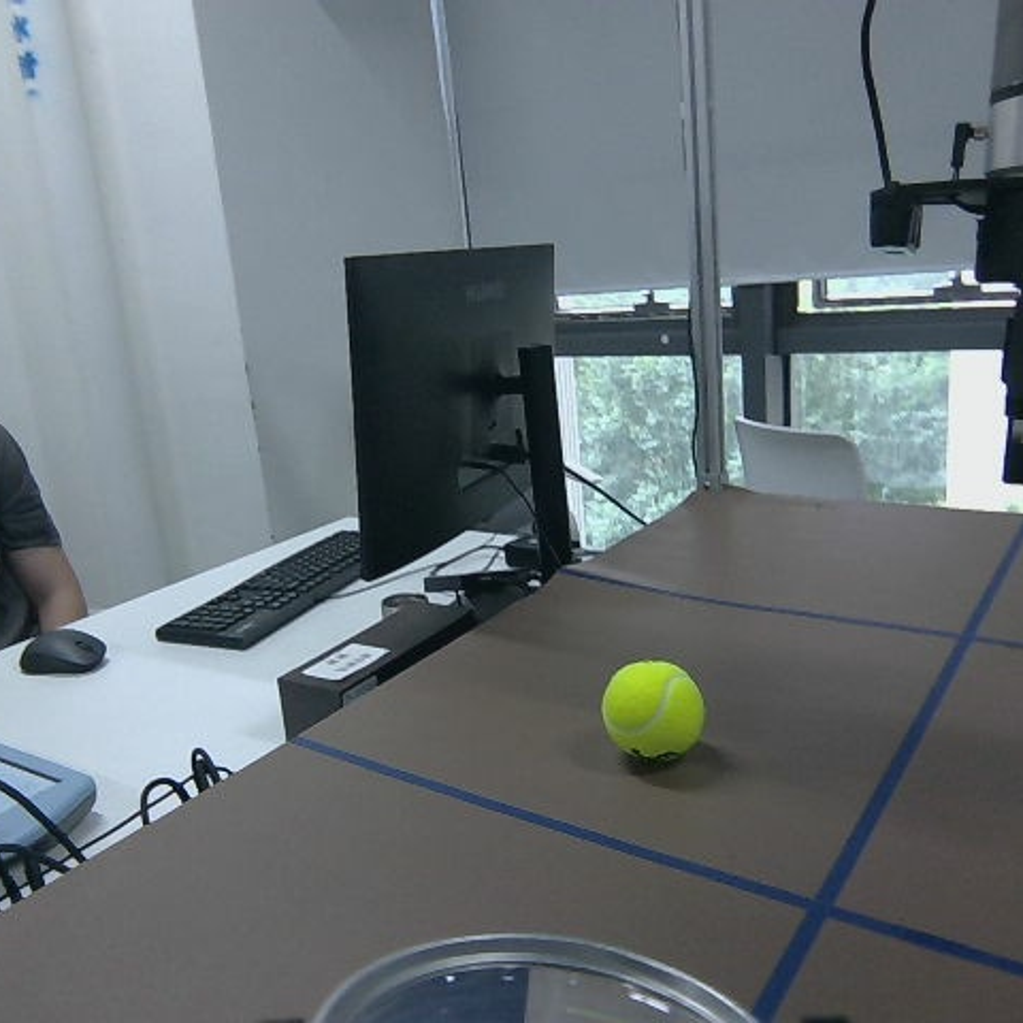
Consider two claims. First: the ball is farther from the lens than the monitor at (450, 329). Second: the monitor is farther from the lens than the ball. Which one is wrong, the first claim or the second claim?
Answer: the first claim
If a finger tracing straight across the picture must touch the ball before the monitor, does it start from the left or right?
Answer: right
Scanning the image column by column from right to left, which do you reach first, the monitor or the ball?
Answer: the ball
